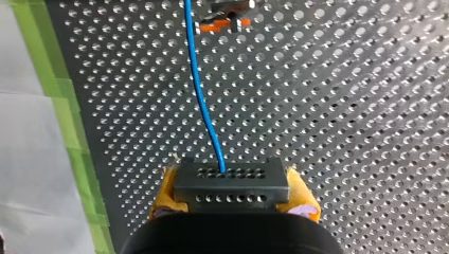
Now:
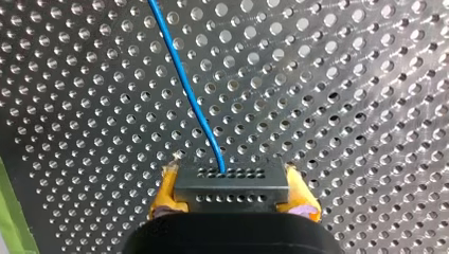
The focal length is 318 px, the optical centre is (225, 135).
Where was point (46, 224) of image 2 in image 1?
[115, 198]
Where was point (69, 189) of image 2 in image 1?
[136, 176]
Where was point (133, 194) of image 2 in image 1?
hidden
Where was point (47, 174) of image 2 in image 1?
[121, 164]
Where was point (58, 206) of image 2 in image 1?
[126, 186]
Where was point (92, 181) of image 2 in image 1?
[154, 172]
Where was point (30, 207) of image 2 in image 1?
[105, 185]
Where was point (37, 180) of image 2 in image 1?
[114, 167]
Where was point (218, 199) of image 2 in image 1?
moved
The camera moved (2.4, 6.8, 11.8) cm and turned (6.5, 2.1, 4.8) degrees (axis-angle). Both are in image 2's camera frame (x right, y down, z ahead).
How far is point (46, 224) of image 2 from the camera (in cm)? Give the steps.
Match in image 1: (115, 198)
Lens distortion: small
With the camera's turn undone = (115, 198) rotated by (-6.5, -2.1, -4.8) degrees = (106, 248)
Disparity in x = 106 - 46 = 60 px
Pixels from centre = 106 - 225 = -119 px
Depth = (focal length * move right - pixels from centre * move ahead) / disparity = (318 * 2.4 - (-119) * 11.8) / 60 = (763.2 - (-1404.2)) / 60 = 2167.4 / 60 = 36.1 cm
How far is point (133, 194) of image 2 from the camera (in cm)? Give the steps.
Match in image 1: hidden, so can't triangulate
Estimated depth ~ 33.4 cm
